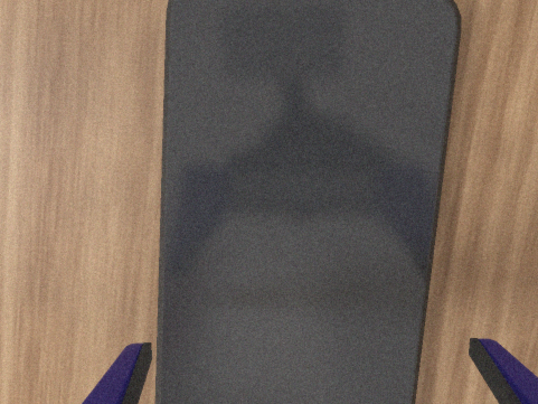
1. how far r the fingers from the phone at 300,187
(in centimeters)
3.8
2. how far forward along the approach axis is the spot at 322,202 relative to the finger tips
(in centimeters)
2.1
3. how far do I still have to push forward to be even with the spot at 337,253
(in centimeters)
2.0
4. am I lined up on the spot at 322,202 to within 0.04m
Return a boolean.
true
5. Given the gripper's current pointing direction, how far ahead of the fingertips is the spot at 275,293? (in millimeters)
20
